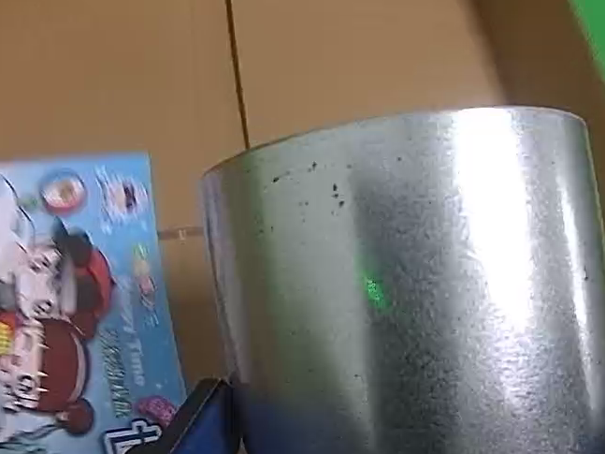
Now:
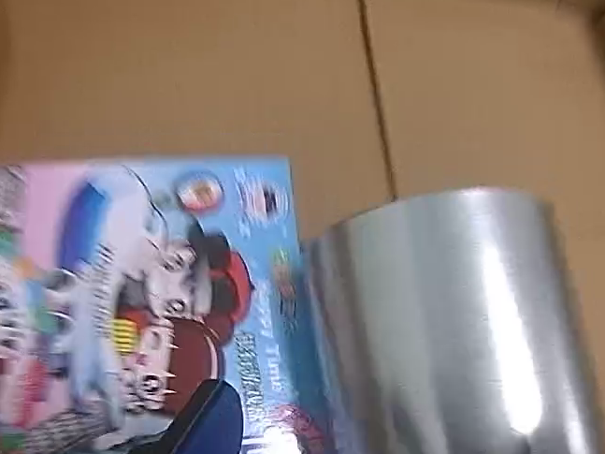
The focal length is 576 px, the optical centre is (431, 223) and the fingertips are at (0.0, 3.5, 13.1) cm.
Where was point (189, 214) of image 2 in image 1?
[54, 215]
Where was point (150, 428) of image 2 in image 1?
[29, 425]
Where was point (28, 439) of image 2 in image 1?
out of view
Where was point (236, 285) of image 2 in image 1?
[98, 283]
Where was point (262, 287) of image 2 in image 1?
[123, 283]
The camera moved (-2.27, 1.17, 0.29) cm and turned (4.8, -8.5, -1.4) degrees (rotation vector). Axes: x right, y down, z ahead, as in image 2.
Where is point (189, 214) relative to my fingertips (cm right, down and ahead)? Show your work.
Same point in image 1: (54, 215)
Lens distortion: too large to triangulate
Depth ≈ 17.8 cm
Right of the camera ≈ -8.0 cm
Down from the camera ≈ -0.3 cm
Offset = (right, down, depth) − fingertips = (-8.0, -0.3, 17.8) − (0.0, 3.5, 13.1) = (-8.0, -3.8, 4.7) cm
Would the fingertips close on that exact spot? no
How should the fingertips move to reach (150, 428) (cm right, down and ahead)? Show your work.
Same point in image 1: (29, 425)
Lens distortion: too large to triangulate
Depth ≈ 14.7 cm
Right of the camera ≈ -8.3 cm
Down from the camera ≈ 6.0 cm
Offset = (right, down, depth) − fingertips = (-8.3, 6.0, 14.7) − (0.0, 3.5, 13.1) = (-8.3, 2.5, 1.6) cm
Would the fingertips close on that exact spot? no
